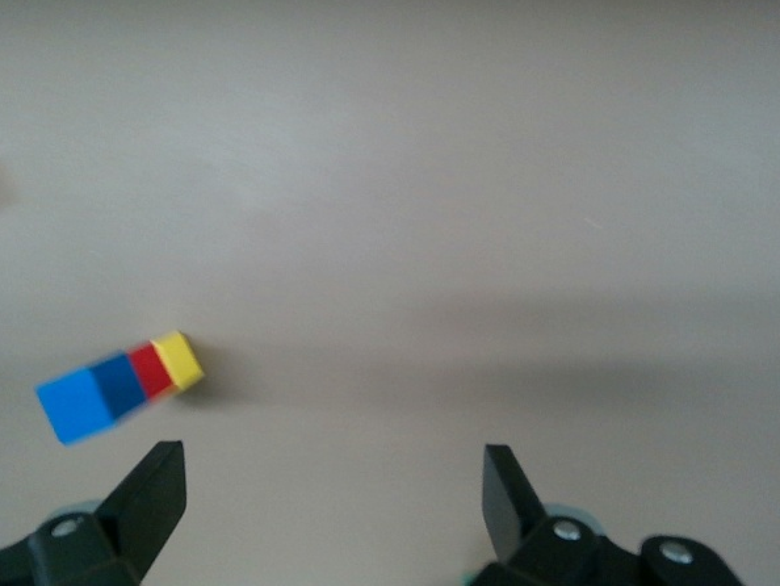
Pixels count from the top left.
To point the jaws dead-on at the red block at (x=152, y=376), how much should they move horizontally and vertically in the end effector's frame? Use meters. left by 0.182 / down by 0.065
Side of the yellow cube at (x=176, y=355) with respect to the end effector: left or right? left
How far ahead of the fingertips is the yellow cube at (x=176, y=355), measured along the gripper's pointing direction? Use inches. 13.0
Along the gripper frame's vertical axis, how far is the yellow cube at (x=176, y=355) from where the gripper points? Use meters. down by 0.060
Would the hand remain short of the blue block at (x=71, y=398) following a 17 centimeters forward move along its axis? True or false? True
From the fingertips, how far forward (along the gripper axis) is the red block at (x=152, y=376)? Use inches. 11.1
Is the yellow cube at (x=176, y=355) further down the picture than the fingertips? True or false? False
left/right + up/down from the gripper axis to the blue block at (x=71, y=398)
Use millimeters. left by 217 / down by 61
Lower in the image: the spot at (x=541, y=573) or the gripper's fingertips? The spot at (x=541, y=573)
